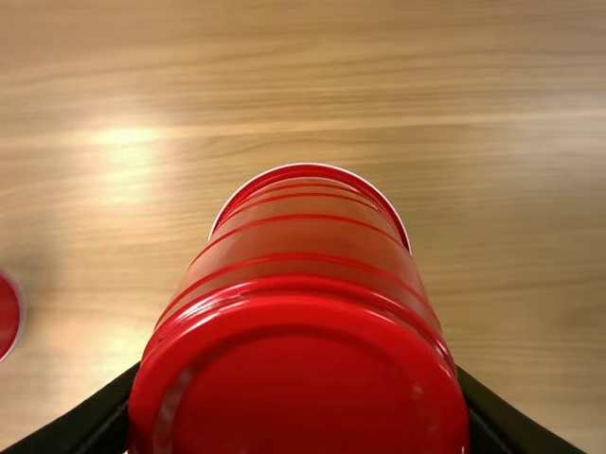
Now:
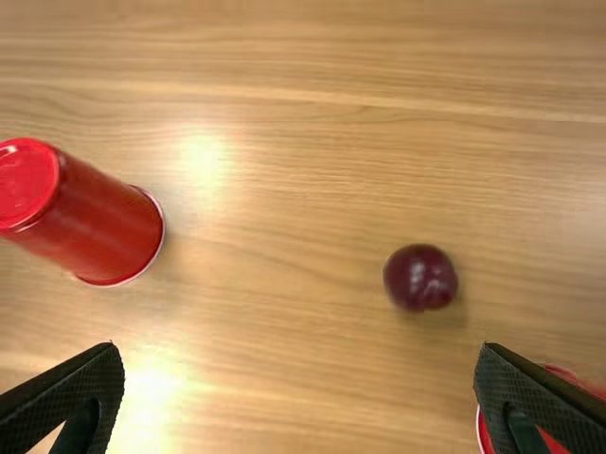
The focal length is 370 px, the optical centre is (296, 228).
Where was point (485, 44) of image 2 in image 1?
[335, 51]
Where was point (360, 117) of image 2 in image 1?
[213, 151]
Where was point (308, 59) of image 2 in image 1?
[152, 90]
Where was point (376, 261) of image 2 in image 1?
hidden
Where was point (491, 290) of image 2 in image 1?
hidden
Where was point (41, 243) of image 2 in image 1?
out of view
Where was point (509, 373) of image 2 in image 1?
on the gripper
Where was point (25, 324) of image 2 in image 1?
out of view
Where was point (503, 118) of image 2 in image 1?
[357, 133]
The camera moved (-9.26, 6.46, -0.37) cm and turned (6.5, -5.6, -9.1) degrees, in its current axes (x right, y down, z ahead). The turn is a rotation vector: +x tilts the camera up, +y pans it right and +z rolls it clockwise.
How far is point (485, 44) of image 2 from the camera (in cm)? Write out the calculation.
Same point in image 1: (335, 51)
Lens distortion: small
Without the rotation = (335, 51) rotated by (-6.5, 5.6, 9.1) degrees = (393, 108)
Disparity in x = 393 - 485 = -92 px
Pixels from centre = 393 - 296 = 97 px
Depth = (focal length · move right - pixels from centre · move ahead) / disparity = (370 · (-9.26) - 97 · (-0.37)) / (-92) = (-3426.2 - (-35.89)) / (-92) = -3390.31 / (-92) = 36.9 cm
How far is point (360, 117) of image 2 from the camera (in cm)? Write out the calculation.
Same point in image 1: (213, 151)
Lens distortion: small
Without the rotation = (213, 151) rotated by (-6.5, 5.6, 9.1) degrees = (261, 186)
Disparity in x = 261 - 360 = -99 px
Pixels from centre = 261 - 296 = -35 px
Depth = (focal length · move right - pixels from centre · move ahead) / disparity = (370 · (-9.26) - (-35) · (-0.37)) / (-99) = (-3426.2 - 12.95) / (-99) = -3439.15 / (-99) = 34.7 cm
